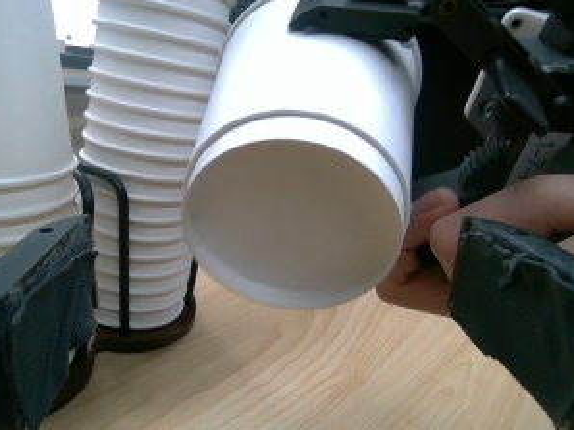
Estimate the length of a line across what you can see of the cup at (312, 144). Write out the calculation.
True size ≈ 8.4 cm
Opposite edges: (265, 301), (345, 37)
Size in pixels = √((345 - 265)² + (301 - 37)²) = 276 px
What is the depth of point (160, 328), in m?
0.312
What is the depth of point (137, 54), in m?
0.236
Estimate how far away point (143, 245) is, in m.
0.280
